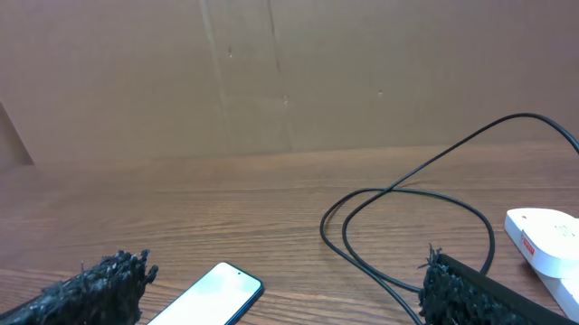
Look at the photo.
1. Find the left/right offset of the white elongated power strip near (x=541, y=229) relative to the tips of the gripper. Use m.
Right: 0.254 meters
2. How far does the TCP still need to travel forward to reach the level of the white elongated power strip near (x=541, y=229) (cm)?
Approx. 16.7 centimeters
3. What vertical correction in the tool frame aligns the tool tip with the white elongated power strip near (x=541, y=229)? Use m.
Down: 0.113 meters
